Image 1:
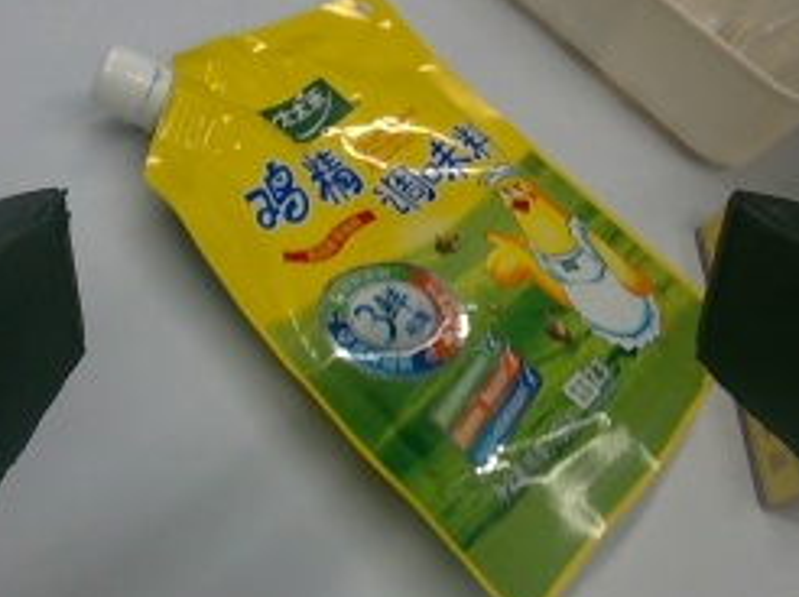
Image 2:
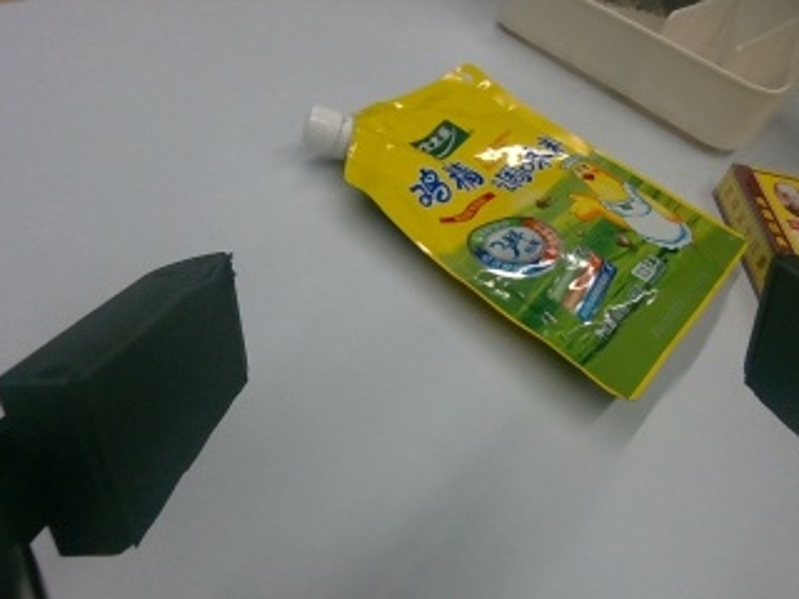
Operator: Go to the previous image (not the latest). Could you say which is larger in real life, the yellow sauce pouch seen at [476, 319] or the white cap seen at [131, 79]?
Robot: The yellow sauce pouch.
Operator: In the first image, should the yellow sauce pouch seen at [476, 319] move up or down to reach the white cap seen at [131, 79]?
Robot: Up.
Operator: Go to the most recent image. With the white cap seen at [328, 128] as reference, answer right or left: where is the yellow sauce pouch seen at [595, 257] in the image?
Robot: Right.
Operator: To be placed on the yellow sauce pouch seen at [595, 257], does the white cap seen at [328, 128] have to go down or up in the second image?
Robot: Down.
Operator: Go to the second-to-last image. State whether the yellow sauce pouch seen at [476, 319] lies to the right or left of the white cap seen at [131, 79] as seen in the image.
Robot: Right.
